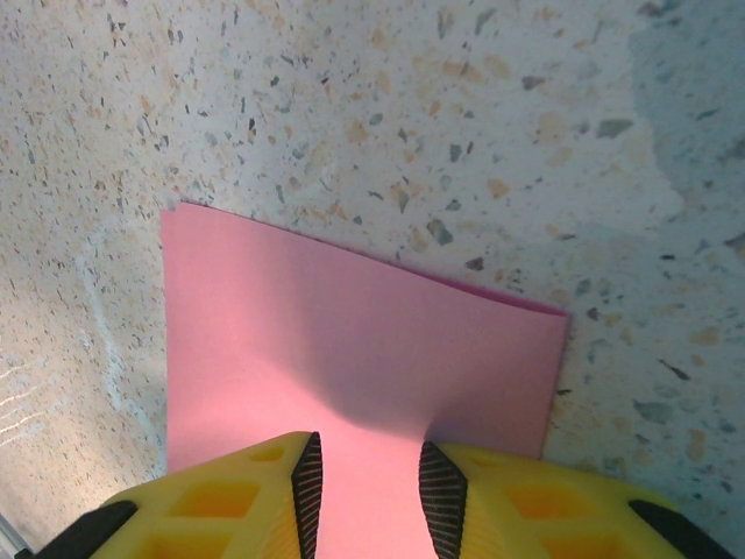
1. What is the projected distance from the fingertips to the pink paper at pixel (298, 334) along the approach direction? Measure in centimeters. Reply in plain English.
Something like 1.8 centimeters.
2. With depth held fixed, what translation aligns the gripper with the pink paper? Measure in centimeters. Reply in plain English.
It needs 1.8 centimeters to the left and 1.7 centimeters up.
